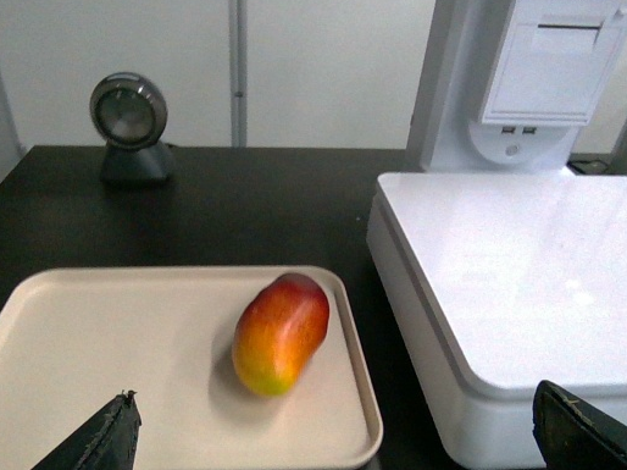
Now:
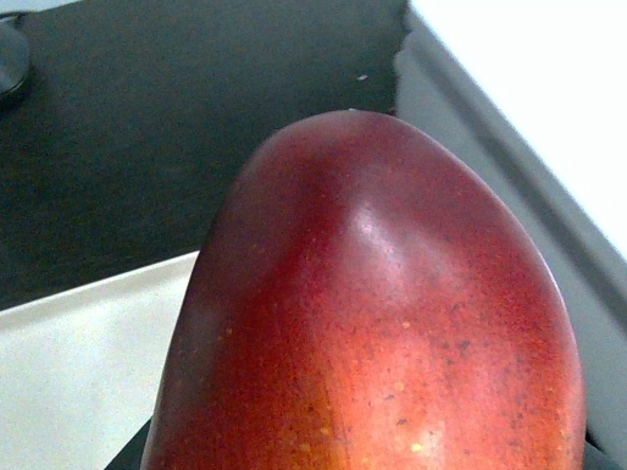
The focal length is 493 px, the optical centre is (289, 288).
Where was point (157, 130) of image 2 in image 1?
[237, 218]
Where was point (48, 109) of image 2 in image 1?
[177, 193]
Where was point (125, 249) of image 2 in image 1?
[205, 264]
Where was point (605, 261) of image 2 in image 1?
[419, 277]
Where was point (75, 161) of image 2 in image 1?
[186, 221]
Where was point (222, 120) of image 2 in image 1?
[274, 223]
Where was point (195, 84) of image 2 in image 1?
[264, 204]
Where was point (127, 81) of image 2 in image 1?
[226, 192]
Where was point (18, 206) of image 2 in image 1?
[150, 232]
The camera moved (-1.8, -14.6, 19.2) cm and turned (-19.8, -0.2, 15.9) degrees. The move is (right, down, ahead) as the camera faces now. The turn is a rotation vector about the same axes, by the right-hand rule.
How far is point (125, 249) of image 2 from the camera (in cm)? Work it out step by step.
Same point in image 1: (205, 264)
Lens distortion: small
Corrected for the turn = (205, 264) rotated by (19.8, 0.2, -15.9) degrees = (172, 112)
Shift in y = 112 − 249 = -137 px
Pixels from centre = 112 − 288 = -176 px
Depth = (focal length × move down − pixels from centre × move ahead) / shift = (493 × (-14.6) − (-176) × 19.2) / (-137) = (-7197.8 − (-3379.2)) / (-137) = -3818.6 / (-137) = 27.9 cm
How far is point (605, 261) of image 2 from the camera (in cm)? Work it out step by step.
Same point in image 1: (419, 277)
Lens distortion: small
Corrected for the turn = (419, 277) rotated by (19.8, 0.2, -15.9) degrees = (398, 60)
Shift in x = 398 − 605 = -207 px
Pixels from centre = 398 − 289 = 109 px
Depth = (focal length × move right − pixels from centre × move ahead) / shift = (493 × (-1.8) − 109 × 19.2) / (-207) = (-887.4 − 2092.8) / (-207) = -2980.2 / (-207) = 14.4 cm
